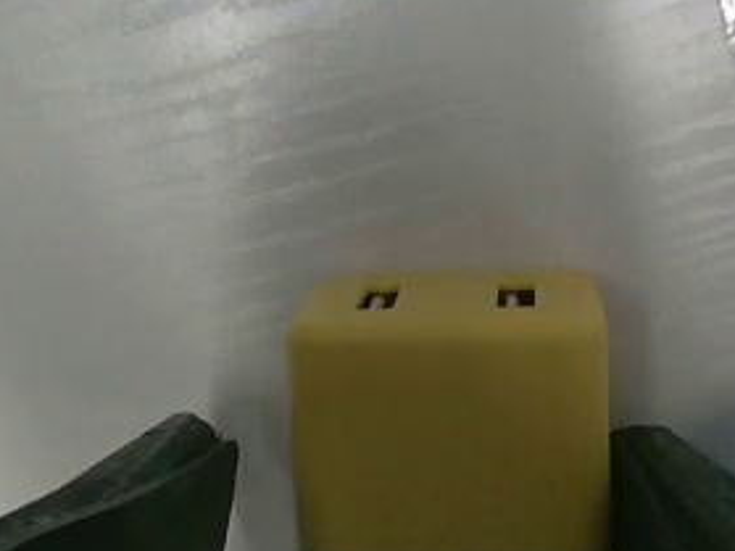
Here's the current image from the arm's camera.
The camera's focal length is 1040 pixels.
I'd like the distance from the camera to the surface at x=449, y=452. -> The surface at x=449, y=452 lies at roughly 12.4 cm from the camera.
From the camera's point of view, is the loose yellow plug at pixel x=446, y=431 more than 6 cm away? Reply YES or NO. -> YES.
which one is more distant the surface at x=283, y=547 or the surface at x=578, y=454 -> Comparing how far the surface at x=283, y=547 and the surface at x=578, y=454 are from the camera, the farther is the surface at x=283, y=547.
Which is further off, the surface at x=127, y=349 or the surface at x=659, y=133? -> Between the surface at x=127, y=349 and the surface at x=659, y=133, the object deeper in the scene is the surface at x=127, y=349.
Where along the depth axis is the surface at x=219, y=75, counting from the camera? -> Seen from the camera, the surface at x=219, y=75 lies at a depth of 14.3 cm.
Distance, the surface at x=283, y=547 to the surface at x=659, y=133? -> The surface at x=283, y=547 and the surface at x=659, y=133 sit about 8.6 cm from each other.
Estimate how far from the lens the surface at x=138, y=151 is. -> The distance from the camera to the surface at x=138, y=151 is 14.8 cm.
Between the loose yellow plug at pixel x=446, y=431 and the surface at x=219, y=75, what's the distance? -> The 3D distance between the loose yellow plug at pixel x=446, y=431 and the surface at x=219, y=75 comes to 5.8 cm.
